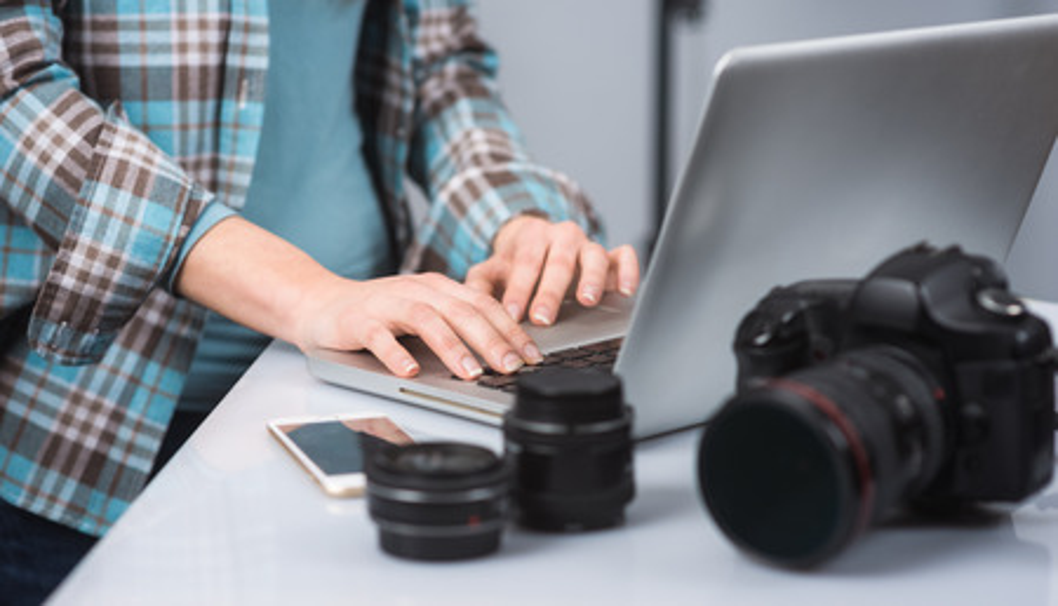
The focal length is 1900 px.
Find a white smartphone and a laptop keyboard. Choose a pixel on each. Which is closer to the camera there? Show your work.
White smartphone: pixel (335, 447), depth ≈ 99.6 cm
Laptop keyboard: pixel (560, 360), depth ≈ 113.4 cm
Compare the depths: 99.6 < 113.4
Closer: white smartphone
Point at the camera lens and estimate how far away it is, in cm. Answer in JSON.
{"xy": [821, 454], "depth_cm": 82.9}
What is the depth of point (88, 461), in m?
1.339
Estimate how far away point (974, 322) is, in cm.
87.6
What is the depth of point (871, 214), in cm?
100.1
